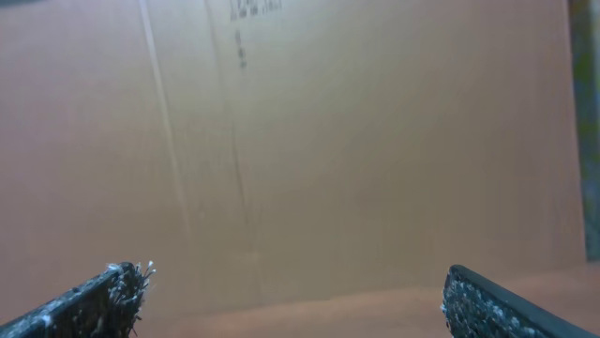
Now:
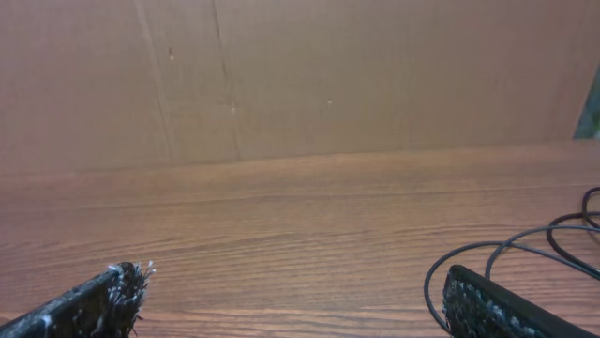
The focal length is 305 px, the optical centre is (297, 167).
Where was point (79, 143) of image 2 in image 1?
hidden
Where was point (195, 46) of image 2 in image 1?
[222, 205]
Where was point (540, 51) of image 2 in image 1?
[524, 188]
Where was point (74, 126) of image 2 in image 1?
hidden
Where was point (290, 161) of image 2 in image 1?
[310, 304]
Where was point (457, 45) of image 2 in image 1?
[449, 189]
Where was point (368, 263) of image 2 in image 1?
out of view
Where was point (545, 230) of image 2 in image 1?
out of view
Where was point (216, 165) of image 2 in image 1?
[238, 313]
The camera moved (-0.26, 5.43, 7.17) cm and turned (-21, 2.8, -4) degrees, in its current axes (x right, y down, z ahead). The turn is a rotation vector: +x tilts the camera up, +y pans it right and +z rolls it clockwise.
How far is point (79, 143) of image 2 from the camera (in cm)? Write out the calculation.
In image 1: hidden, so can't triangulate
Estimated depth ≈ 66.3 cm
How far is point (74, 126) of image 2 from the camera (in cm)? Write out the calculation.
In image 1: hidden, so can't triangulate
Estimated depth ≈ 64.6 cm
